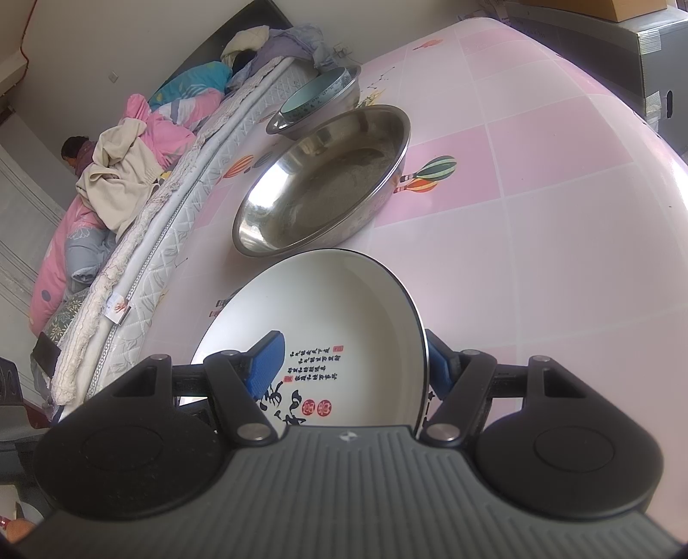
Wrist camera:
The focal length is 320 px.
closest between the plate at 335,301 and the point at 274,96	The plate at 335,301.
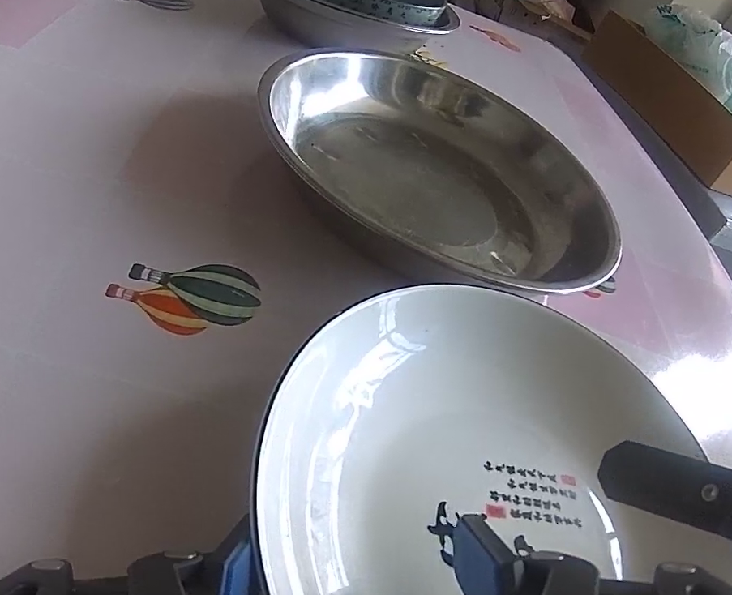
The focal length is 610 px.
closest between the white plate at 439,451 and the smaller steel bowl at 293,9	The white plate.
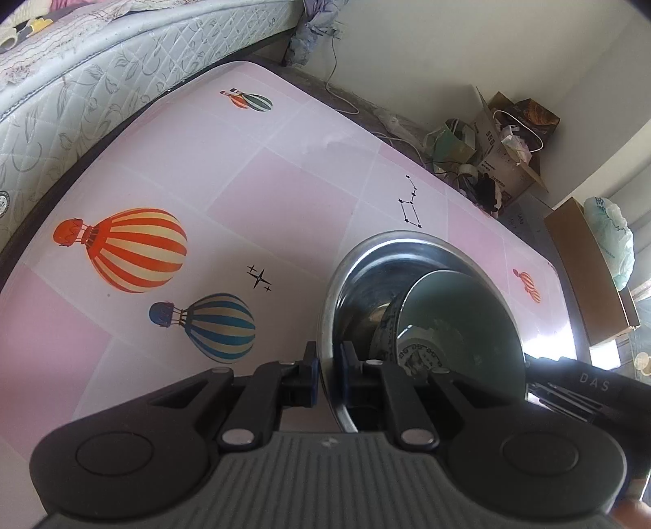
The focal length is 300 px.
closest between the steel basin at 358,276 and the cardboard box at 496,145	The steel basin.
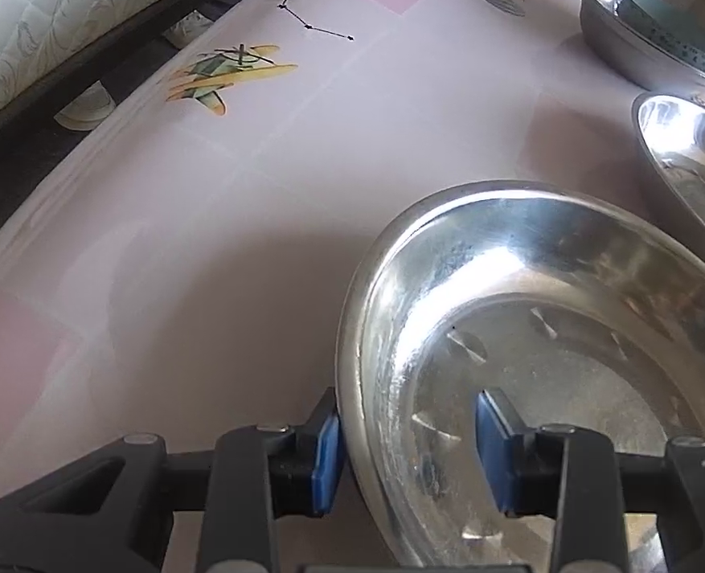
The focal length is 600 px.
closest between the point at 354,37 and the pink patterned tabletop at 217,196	The pink patterned tabletop at 217,196.
